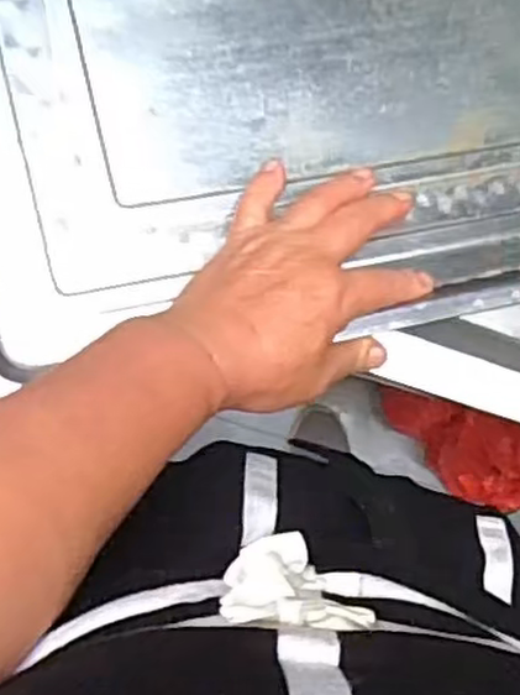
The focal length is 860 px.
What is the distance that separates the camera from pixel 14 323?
436 millimetres

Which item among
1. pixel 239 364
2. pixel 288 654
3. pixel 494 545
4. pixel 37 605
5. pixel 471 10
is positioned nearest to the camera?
pixel 288 654

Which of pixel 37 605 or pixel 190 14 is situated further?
pixel 190 14

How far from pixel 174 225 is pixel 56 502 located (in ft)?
0.61

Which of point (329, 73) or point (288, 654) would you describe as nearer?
point (288, 654)

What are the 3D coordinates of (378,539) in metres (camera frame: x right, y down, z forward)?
(0.058, 0.094, 0.408)

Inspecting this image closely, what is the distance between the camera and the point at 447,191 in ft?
1.56

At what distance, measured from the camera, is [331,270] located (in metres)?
0.41

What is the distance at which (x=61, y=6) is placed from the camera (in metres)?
0.46

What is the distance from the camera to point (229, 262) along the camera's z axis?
1.375 ft

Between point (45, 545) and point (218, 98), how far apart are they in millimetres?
259

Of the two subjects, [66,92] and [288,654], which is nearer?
[288,654]

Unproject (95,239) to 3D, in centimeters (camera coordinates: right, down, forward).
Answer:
(-8.1, -5.3, 44.8)

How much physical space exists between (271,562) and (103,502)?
0.07 metres

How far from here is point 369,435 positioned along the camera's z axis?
4.180ft

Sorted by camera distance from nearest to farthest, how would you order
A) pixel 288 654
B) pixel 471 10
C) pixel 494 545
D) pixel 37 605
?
1. pixel 288 654
2. pixel 37 605
3. pixel 494 545
4. pixel 471 10

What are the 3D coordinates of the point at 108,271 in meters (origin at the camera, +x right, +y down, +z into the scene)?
(-0.076, -0.037, 0.448)

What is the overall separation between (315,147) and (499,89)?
0.11 meters

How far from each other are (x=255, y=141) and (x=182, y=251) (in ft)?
0.23

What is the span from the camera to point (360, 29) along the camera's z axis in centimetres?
47.3

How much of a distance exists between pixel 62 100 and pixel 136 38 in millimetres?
50

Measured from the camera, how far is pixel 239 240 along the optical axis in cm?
43.1

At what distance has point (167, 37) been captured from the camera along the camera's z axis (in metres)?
0.46
